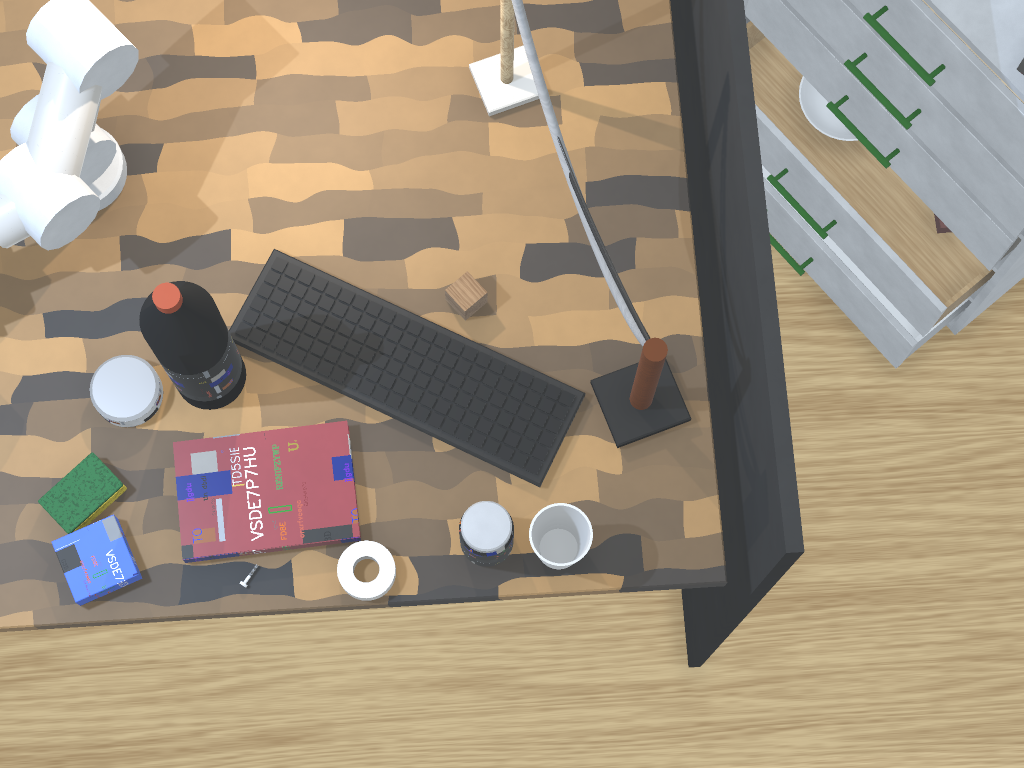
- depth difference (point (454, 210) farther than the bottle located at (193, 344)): 0.30 m
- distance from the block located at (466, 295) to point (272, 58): 0.43 m
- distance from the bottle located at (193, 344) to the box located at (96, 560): 0.33 m
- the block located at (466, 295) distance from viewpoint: 2.22 m
